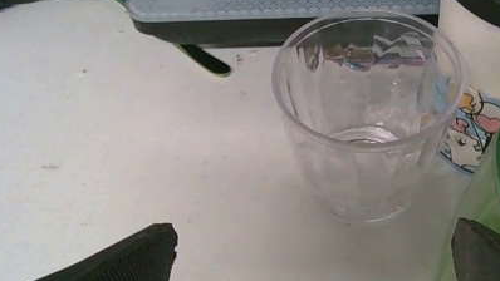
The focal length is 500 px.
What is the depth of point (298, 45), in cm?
20.5
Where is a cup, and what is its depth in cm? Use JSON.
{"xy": [369, 82], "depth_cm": 24.0}
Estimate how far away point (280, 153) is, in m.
0.263
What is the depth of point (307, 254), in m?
0.232
